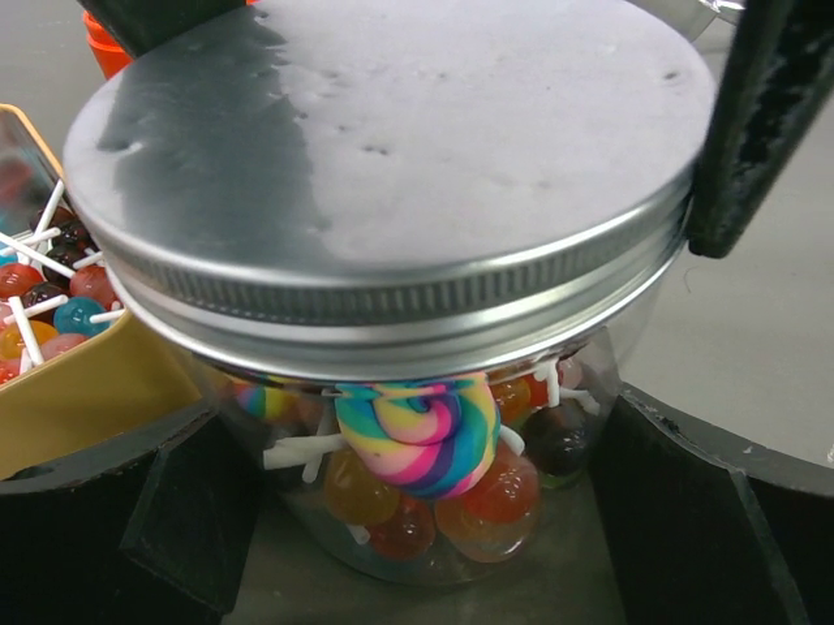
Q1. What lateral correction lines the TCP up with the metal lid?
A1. 0.007 metres to the left

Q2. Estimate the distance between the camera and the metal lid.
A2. roughly 0.054 metres

